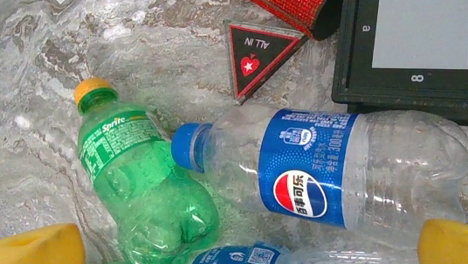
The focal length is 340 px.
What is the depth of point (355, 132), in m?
0.151
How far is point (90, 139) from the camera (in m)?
0.224
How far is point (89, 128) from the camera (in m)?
0.230
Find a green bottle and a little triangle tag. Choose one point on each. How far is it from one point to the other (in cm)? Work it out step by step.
Green bottle: at (164, 213), depth ≈ 19.4 cm
Little triangle tag: at (259, 48), depth ≈ 24.1 cm
Gap across the image ≈ 11.7 cm
Depth gap = 24.1 - 19.4 = 4.7 cm
Total distance = √(gap across the image² + depth gap²) = √(11.7² + 4.7²) = 12.6 cm
